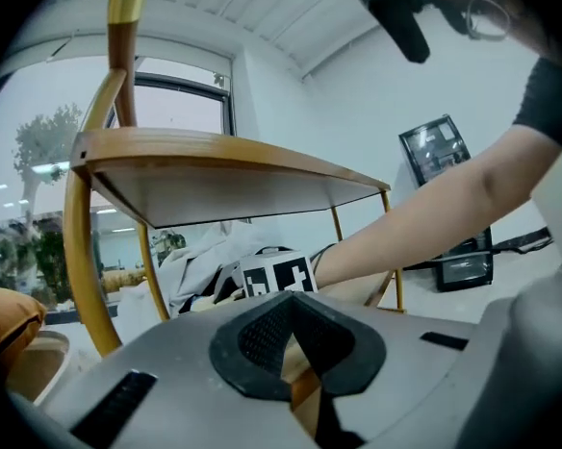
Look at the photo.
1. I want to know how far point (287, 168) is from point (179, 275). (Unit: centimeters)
54.2 cm.
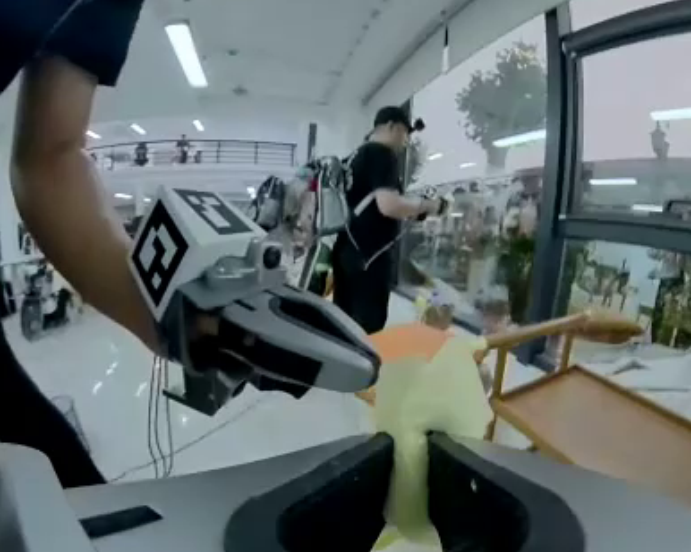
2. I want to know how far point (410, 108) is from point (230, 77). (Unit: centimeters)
215.6 cm.
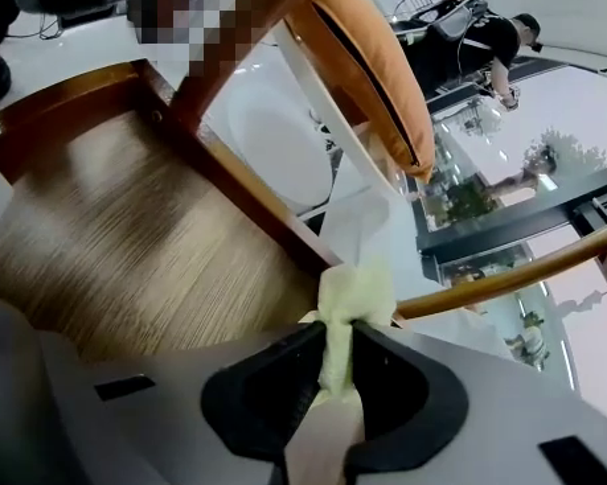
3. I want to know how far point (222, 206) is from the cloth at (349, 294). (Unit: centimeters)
8.3 cm.
